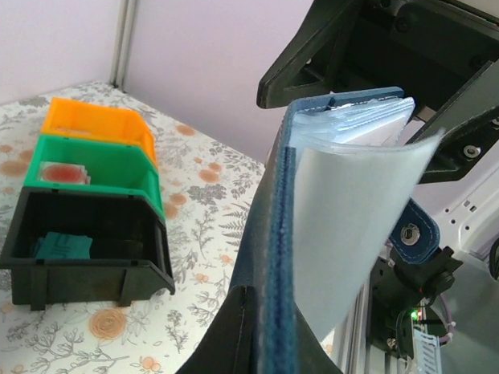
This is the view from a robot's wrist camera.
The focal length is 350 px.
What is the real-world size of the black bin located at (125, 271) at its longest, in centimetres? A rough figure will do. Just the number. 19
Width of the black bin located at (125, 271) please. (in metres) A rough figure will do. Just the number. 0.13
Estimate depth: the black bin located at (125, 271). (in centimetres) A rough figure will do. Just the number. 38
